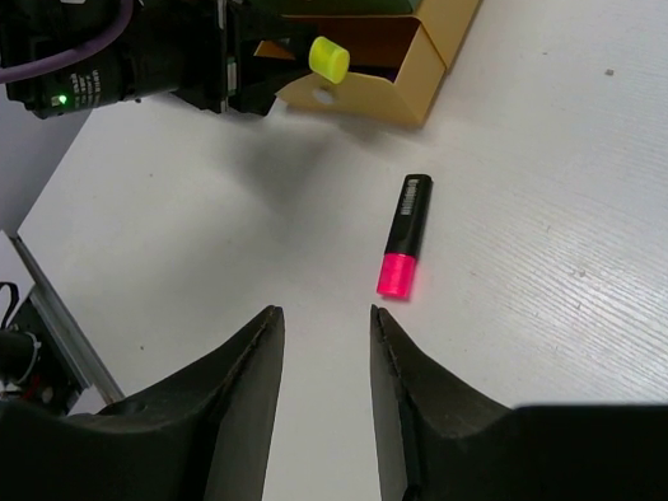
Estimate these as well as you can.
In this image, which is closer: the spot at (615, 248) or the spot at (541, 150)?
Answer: spot at (615, 248)
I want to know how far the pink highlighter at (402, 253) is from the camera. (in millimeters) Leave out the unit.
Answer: 393
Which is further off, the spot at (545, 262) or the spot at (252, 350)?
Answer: spot at (545, 262)
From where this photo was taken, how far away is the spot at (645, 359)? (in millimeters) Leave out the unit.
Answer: 294
